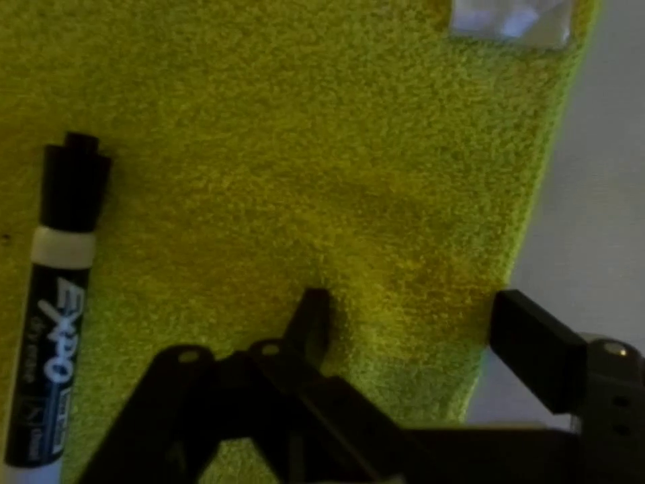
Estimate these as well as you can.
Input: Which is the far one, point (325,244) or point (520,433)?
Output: Point (325,244)
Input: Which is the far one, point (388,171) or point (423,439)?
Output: Point (388,171)
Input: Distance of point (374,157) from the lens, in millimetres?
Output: About 155 millimeters
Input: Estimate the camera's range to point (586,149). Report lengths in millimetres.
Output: About 161 millimeters
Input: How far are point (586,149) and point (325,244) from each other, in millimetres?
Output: About 90 millimeters
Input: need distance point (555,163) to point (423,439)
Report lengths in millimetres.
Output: About 112 millimeters
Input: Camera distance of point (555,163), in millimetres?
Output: About 161 millimeters
